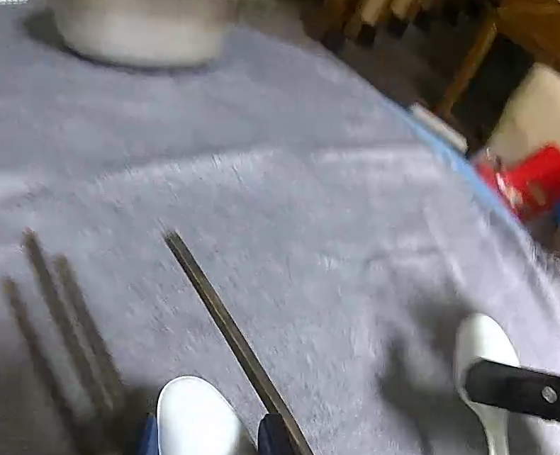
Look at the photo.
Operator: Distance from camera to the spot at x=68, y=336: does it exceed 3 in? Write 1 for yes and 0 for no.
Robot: 1
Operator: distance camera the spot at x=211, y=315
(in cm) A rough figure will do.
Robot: 19 cm.
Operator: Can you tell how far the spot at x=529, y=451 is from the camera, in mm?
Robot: 209 mm.
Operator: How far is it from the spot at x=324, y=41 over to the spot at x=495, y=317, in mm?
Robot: 3204 mm.
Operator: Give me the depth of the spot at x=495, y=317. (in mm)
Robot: 286 mm.
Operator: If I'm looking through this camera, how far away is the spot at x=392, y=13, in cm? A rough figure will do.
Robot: 306 cm.
